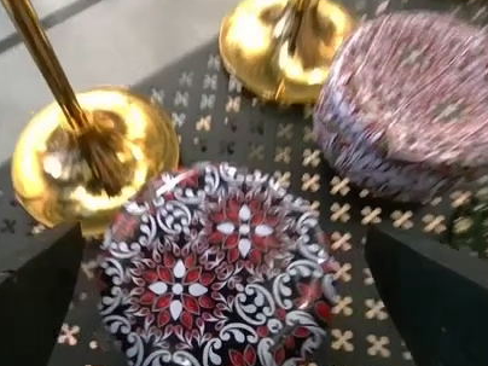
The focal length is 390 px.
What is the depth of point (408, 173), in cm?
12.2
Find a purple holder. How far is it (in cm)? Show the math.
Location: (424, 97)
Opposite edges: (370, 19), (464, 177)
Apparent span = √((464 - 370)² + (177 - 19)²) = 184 px
Actual span ≈ 6.2 cm
Depth = focal length × actual span / apparent span = 390 × 6.2 / 184 = 13.1 cm
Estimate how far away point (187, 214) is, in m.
0.108
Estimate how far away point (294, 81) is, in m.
0.164
